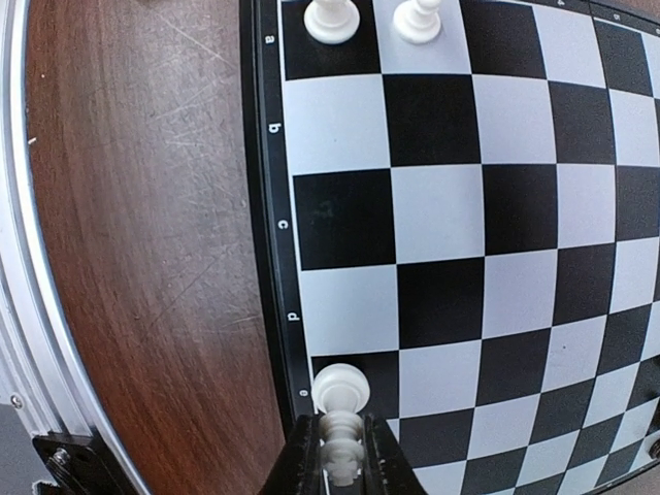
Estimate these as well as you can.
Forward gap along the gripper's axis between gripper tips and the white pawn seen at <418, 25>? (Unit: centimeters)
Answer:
5.1 centimeters
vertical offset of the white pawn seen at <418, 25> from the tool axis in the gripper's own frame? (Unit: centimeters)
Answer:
11.3 centimeters up
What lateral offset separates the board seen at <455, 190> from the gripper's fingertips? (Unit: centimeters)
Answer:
3.8 centimeters to the right
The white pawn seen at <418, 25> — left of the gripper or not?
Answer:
No
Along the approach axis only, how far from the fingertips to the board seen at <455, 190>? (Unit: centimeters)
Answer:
4.5 centimeters
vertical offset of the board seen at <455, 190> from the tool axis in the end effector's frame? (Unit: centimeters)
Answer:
5.9 centimeters up
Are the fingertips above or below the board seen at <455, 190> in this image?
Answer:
Below
